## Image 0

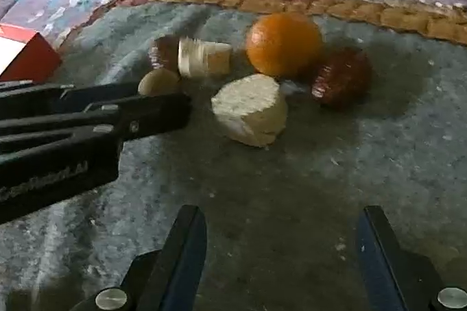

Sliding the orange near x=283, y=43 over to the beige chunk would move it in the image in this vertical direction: down.
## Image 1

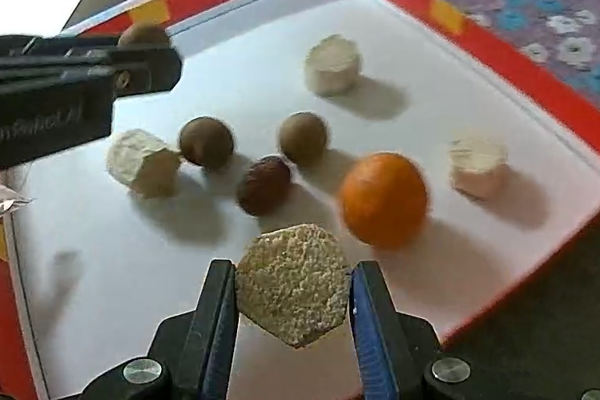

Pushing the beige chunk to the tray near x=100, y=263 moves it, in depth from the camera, farther
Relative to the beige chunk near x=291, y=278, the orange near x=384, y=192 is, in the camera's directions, 3.4 centimetres right, 1.7 centimetres up and 5.4 centimetres forward.
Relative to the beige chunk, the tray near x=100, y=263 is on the left in the image.
